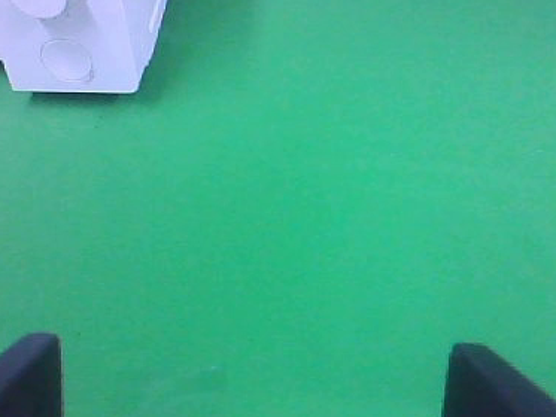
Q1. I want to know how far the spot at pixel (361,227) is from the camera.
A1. 45.4 cm.

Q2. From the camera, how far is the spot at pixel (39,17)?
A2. 45.6 cm.

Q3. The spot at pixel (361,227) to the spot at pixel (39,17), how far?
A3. 23.6 cm.

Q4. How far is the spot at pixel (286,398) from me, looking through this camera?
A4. 38.1 cm.

